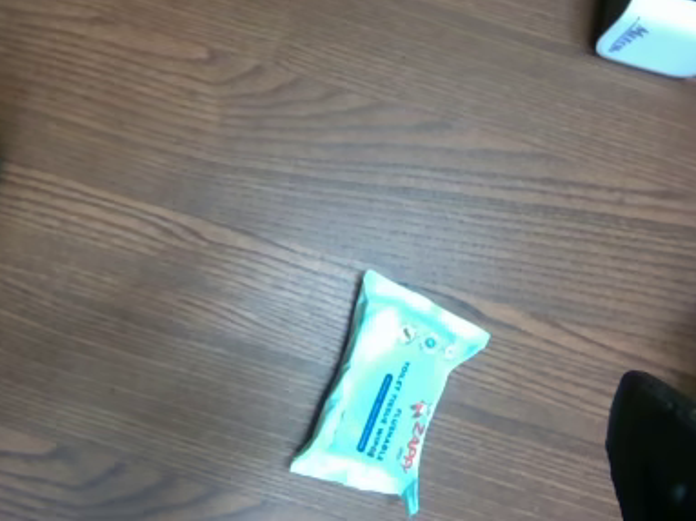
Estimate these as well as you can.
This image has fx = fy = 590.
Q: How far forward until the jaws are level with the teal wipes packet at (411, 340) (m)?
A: 0.224 metres.
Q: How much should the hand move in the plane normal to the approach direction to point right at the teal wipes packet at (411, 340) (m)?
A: Right: 0.075 metres / down: 0.174 metres.
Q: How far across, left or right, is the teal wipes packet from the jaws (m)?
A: Right: 0.075 metres.
